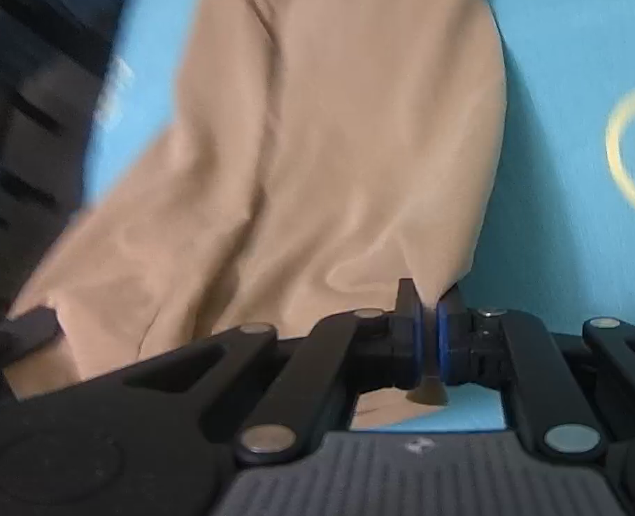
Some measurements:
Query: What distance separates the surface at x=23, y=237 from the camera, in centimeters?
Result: 143.0
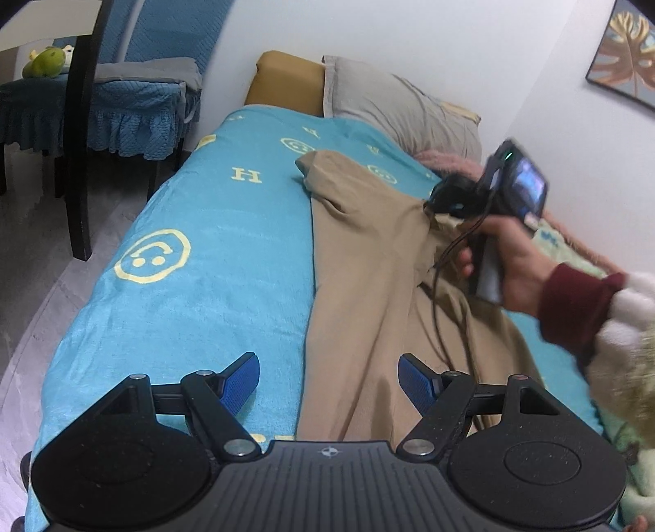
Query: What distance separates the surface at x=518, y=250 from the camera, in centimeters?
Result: 25.6
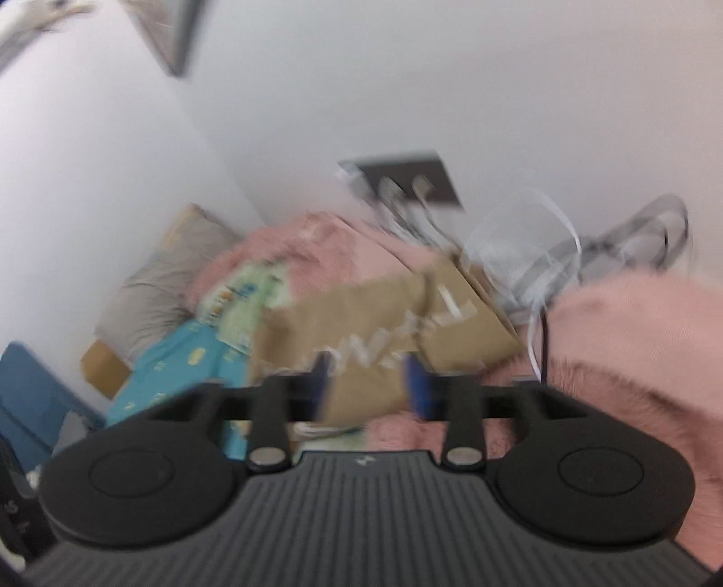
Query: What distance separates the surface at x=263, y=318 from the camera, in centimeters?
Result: 39.3
